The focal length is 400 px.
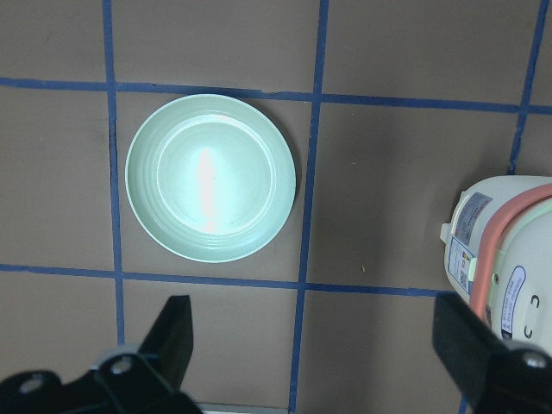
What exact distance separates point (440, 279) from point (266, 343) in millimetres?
240

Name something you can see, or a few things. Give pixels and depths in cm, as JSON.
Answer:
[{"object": "printed panel", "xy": [508, 303], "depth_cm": 32.8}]

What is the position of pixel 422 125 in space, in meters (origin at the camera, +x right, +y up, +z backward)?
(0.169, 0.096, -0.474)

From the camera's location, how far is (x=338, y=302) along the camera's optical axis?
0.515 meters

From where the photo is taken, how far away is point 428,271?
0.504m

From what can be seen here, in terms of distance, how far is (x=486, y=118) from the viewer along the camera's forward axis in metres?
0.471

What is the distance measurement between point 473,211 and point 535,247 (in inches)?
4.77

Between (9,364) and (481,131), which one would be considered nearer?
(481,131)

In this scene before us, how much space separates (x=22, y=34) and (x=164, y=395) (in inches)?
20.64

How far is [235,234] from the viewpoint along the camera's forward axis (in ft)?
1.634

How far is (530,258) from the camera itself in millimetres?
312

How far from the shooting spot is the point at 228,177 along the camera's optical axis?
486 mm

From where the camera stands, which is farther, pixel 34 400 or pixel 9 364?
pixel 9 364

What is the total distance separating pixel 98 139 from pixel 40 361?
31.7 centimetres

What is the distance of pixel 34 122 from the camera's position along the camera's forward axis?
0.483 metres

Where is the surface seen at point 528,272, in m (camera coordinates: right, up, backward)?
(0.196, -0.053, -0.314)

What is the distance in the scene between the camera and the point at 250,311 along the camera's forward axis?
52.1 centimetres
